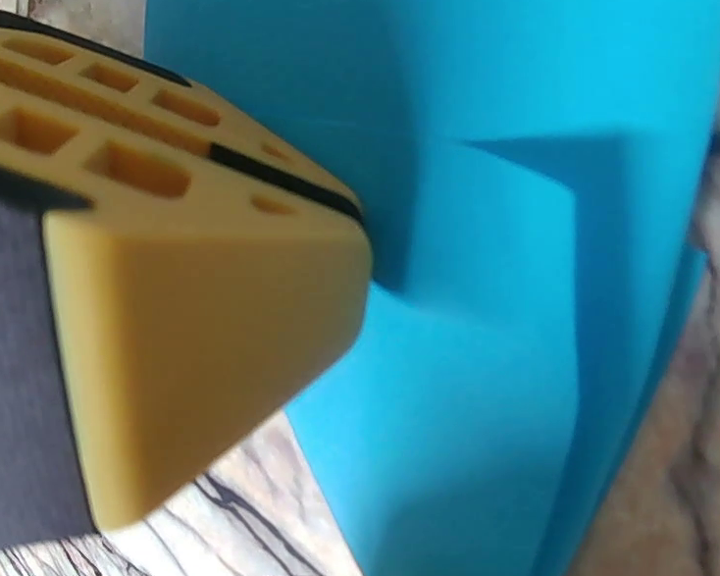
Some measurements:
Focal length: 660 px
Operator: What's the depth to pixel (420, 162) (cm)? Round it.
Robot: 8 cm
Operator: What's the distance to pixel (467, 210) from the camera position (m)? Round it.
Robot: 0.08 m
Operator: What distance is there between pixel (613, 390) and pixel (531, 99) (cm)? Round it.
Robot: 3 cm
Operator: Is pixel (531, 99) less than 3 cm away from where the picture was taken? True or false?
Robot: false
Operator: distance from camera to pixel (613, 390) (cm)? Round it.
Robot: 7 cm
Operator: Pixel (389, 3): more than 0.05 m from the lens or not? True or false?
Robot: true
